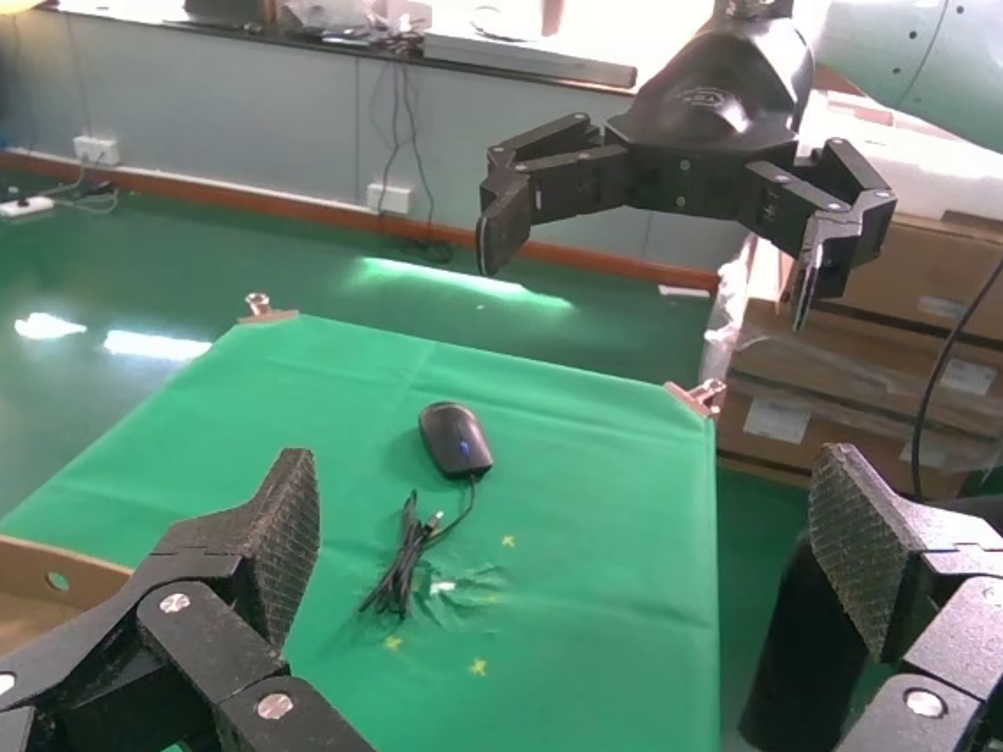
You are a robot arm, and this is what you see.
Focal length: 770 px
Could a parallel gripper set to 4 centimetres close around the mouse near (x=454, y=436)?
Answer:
No.
